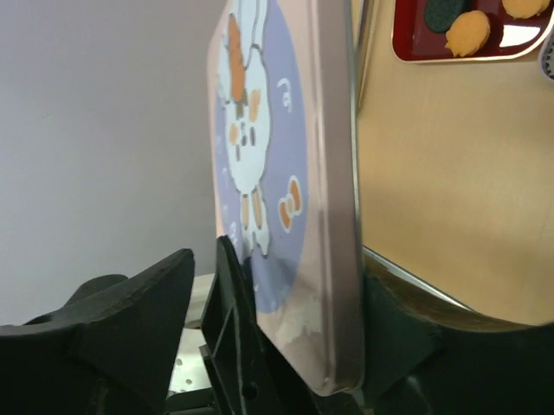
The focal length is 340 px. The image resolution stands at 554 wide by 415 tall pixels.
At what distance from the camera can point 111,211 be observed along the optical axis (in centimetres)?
66.4

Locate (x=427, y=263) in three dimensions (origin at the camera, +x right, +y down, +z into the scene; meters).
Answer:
(0.197, 0.071, 0.451)

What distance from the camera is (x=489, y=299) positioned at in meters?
0.385

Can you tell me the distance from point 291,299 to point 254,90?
0.086m

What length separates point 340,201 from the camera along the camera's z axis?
9.7cm

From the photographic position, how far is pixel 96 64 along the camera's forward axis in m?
0.557

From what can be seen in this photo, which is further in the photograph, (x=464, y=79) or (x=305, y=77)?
(x=464, y=79)

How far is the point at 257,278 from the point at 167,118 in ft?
1.832

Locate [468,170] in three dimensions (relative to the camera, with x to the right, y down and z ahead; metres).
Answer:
(0.211, -0.043, 0.377)

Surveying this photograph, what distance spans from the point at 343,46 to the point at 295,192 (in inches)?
1.77

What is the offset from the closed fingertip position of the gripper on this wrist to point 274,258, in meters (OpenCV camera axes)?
(0.004, 0.001, -0.003)

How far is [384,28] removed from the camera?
43.5 centimetres

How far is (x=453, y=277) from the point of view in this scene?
421 millimetres

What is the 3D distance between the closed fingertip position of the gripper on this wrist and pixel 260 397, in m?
0.082

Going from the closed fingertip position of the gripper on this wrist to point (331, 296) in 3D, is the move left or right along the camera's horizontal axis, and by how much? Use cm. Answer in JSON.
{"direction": "right", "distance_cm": 2.2}

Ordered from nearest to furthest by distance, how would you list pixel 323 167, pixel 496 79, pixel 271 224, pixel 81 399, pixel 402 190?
pixel 81 399 → pixel 323 167 → pixel 271 224 → pixel 496 79 → pixel 402 190

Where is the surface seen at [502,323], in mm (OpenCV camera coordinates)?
(41, 21, 62)

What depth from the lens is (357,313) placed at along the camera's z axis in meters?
0.107

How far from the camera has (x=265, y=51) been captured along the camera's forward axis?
0.124 meters

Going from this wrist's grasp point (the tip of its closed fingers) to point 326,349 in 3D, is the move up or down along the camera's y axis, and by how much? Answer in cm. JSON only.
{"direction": "down", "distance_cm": 2.6}

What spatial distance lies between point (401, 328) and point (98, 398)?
2.63 inches

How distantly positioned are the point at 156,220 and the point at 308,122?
26.69 inches

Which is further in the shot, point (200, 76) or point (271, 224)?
point (200, 76)

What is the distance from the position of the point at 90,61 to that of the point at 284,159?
0.579 meters

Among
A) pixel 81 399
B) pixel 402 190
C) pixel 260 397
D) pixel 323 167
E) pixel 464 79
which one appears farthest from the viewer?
pixel 402 190

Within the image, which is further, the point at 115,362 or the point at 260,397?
the point at 260,397

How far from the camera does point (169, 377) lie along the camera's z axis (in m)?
0.114
